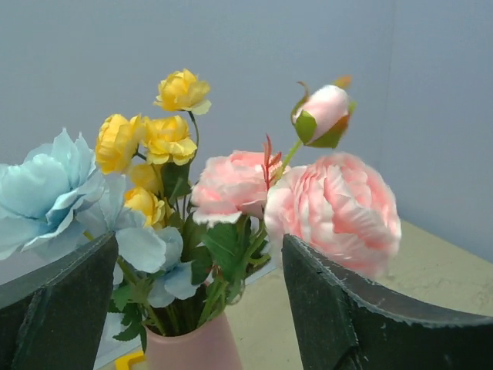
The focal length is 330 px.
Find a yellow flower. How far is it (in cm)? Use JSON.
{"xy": [183, 92], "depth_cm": 33.0}
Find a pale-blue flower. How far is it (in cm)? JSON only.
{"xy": [33, 196], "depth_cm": 15.3}
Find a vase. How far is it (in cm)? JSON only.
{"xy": [201, 350], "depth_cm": 32.2}
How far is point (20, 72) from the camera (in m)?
0.409
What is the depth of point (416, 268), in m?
0.680
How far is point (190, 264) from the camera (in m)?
0.277
